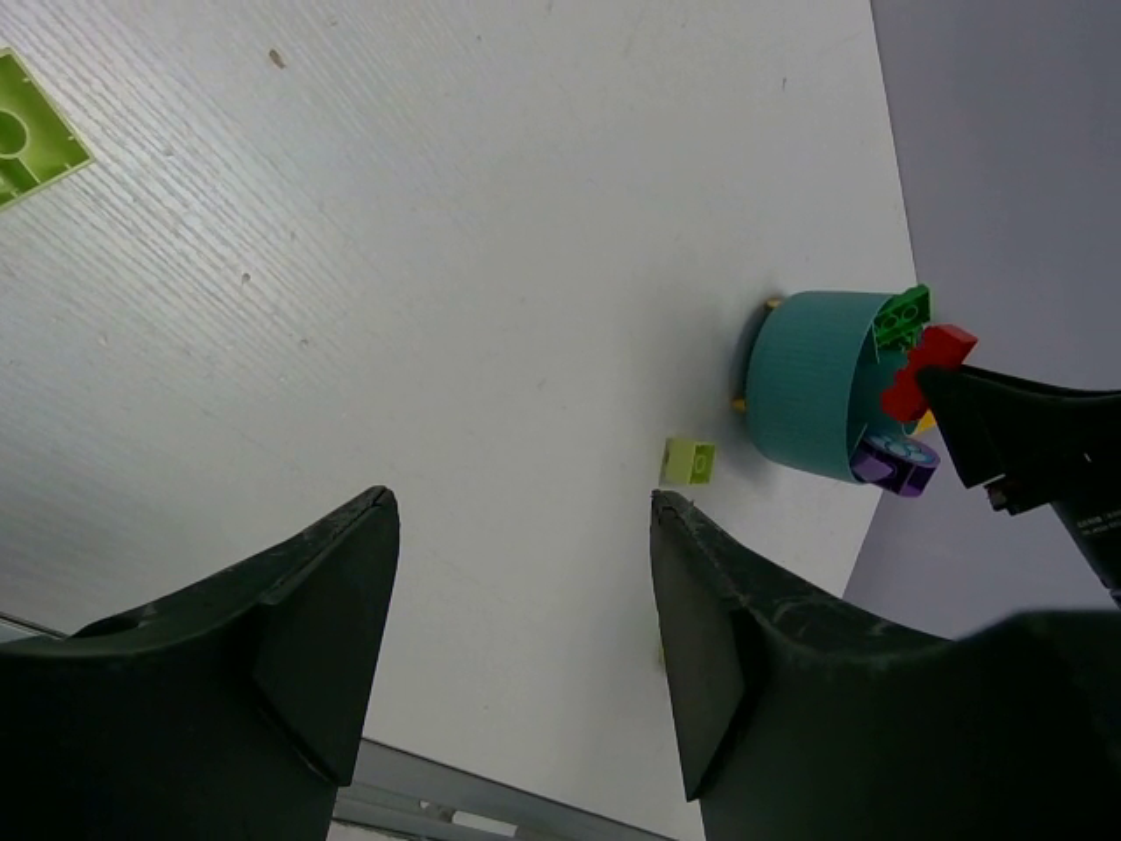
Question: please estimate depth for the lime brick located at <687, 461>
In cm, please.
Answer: 48.0 centimeters.

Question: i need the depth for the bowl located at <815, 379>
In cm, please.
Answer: 49.0 centimeters.

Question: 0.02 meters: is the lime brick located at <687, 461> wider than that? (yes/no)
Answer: Yes.

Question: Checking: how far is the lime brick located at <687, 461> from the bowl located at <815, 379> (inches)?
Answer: 4.4 inches.

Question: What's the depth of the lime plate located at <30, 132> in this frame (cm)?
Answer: 18.8 centimeters.

